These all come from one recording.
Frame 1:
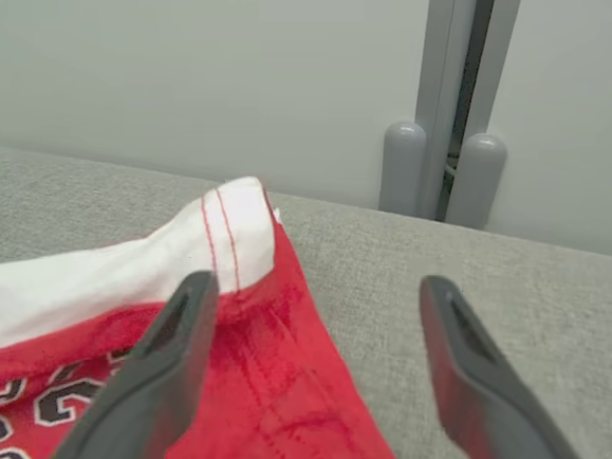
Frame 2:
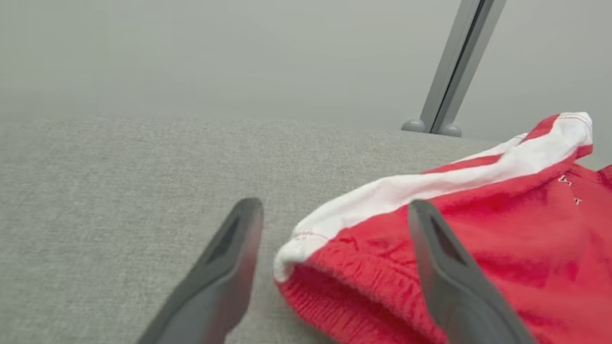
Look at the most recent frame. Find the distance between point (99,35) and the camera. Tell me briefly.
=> I'd say 23.1 in.
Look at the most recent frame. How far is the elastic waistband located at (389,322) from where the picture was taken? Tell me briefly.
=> The camera is 5.4 in from the elastic waistband located at (389,322).
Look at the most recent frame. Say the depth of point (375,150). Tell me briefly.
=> Its depth is about 12.3 in.
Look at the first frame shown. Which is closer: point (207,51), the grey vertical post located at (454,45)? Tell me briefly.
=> The grey vertical post located at (454,45) is closer.
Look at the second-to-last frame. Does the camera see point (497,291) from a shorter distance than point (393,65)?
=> yes
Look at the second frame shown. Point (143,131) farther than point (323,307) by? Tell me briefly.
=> The gap is 5.6 in.
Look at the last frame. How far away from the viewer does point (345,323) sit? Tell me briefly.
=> Point (345,323) sits about 5.7 in away.
